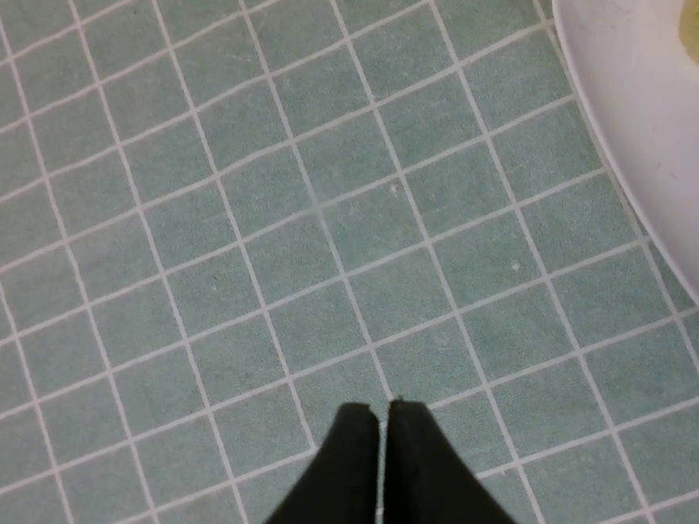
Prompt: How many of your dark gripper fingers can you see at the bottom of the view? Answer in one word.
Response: Two

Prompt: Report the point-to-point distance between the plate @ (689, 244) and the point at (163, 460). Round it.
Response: Approximately 29 centimetres

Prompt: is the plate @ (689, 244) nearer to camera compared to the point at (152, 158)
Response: Yes

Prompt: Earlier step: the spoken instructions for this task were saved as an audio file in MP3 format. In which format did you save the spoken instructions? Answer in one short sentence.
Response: I saved the spoken instructions in MP3 format.

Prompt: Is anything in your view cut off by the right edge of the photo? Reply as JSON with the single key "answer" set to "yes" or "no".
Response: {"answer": "yes"}

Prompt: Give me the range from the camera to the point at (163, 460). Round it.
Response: Approximately 39 centimetres

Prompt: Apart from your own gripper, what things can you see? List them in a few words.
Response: White plate, yellowish item, green gridded surface

